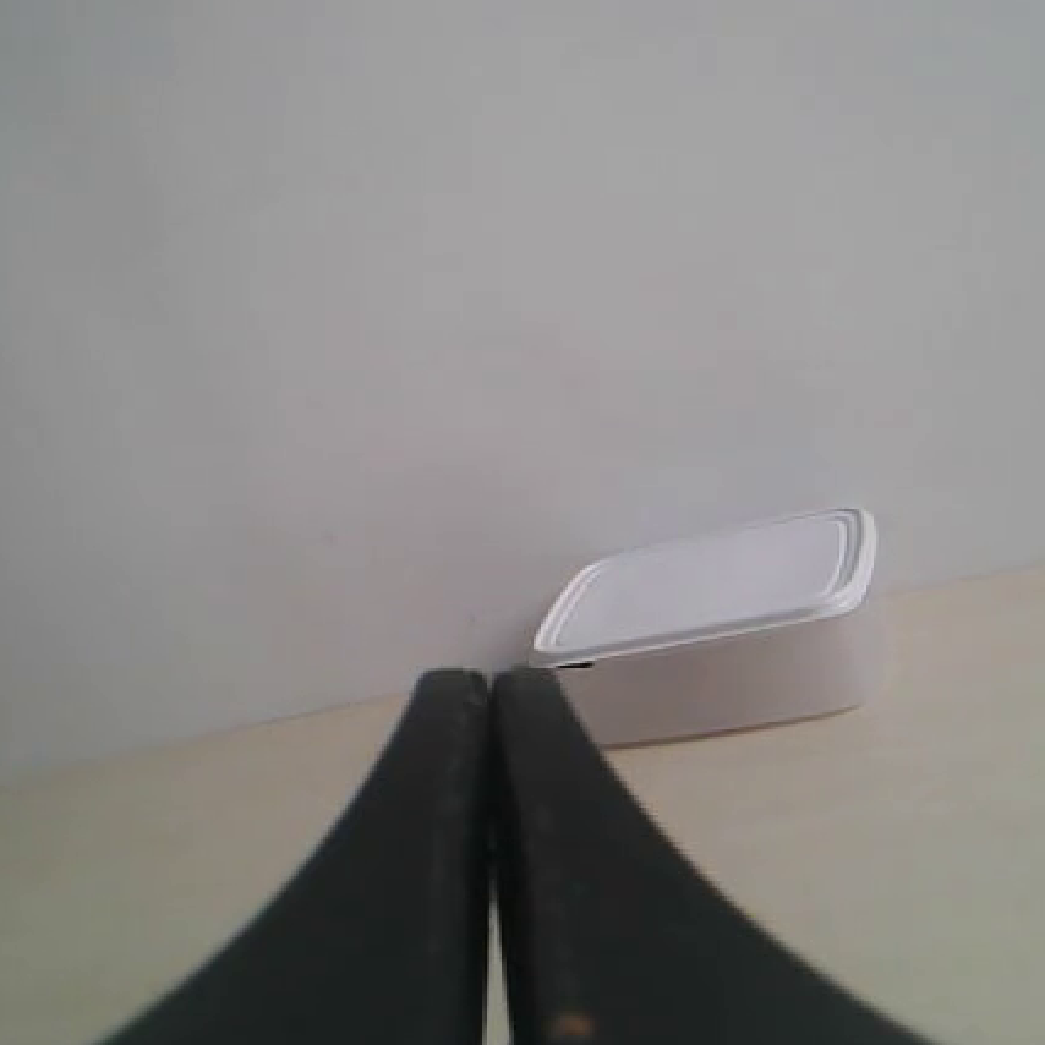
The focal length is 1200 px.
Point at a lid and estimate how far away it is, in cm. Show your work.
Pixel: (789, 571)
Edges: (543, 620), (872, 554)
Size in the image = sqrt((872 - 543)^2 + (620 - 554)^2) = 336 px
Actual size ≈ 20.1 cm
Distance from the camera = focal length * actual size / size in the image = 1200 * 20.1 / 336 = 71.8 cm
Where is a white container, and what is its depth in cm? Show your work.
Pixel: (740, 627)
Edges: (537, 665), (867, 605)
Size in the image = sqrt((867 - 537)^2 + (665 - 605)^2) = 335 px
Actual size ≈ 18.8 cm
Distance from the camera = focal length * actual size / size in the image = 1200 * 18.8 / 335 = 67.3 cm
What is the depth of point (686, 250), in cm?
71.2
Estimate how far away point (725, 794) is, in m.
0.601
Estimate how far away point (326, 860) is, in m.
0.081
